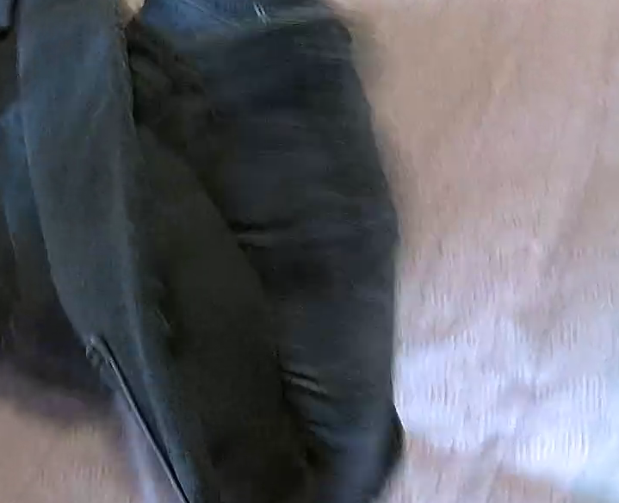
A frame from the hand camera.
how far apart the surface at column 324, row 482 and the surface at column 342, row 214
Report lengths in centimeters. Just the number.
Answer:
12.9
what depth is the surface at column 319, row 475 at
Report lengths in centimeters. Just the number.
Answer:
24.9
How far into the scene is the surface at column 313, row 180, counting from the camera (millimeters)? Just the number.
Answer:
325
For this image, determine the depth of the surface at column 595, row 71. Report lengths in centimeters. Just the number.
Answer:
38.5
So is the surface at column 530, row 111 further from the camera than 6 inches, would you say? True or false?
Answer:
True.
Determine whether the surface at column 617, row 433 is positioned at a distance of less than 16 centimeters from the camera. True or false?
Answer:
False.
